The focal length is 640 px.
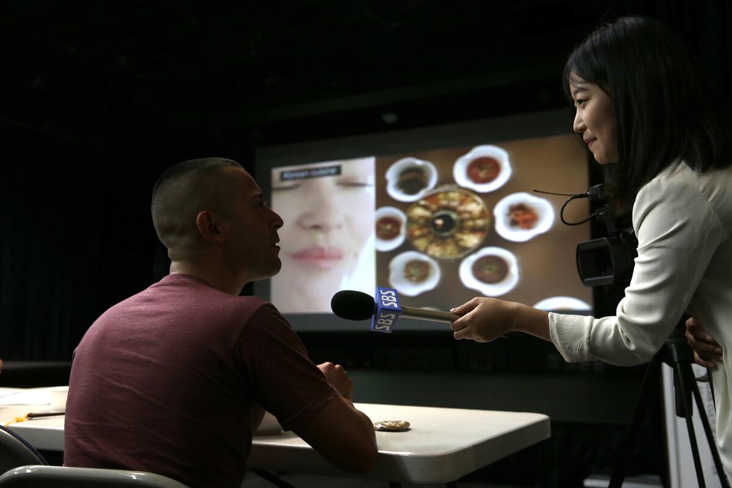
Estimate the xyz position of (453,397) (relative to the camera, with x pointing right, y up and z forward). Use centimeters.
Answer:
(61, -107, 445)

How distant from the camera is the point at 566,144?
416cm

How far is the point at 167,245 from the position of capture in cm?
123

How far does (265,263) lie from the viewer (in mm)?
1281

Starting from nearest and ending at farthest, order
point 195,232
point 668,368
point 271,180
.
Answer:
point 195,232, point 668,368, point 271,180

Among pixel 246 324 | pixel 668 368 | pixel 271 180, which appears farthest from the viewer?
pixel 271 180

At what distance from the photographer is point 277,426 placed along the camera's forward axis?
1.19m

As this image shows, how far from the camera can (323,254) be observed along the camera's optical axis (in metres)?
4.78

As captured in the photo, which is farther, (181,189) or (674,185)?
(181,189)

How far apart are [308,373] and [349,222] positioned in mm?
3745

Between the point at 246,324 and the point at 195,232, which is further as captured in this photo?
the point at 195,232

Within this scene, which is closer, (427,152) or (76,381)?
(76,381)

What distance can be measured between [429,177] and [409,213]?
0.93ft

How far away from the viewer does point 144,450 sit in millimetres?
940

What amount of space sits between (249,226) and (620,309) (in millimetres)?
696

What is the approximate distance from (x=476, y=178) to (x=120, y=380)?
11.9ft

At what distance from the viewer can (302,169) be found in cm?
498

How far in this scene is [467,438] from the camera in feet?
3.67

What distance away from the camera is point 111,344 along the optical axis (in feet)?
3.43

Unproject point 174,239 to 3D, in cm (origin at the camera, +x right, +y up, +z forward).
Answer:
(-36, 1, 121)

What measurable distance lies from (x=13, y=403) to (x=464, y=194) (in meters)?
3.27

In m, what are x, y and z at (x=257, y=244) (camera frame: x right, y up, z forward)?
(-0.21, 0.00, 1.26)

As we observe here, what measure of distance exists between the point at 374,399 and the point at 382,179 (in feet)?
5.34
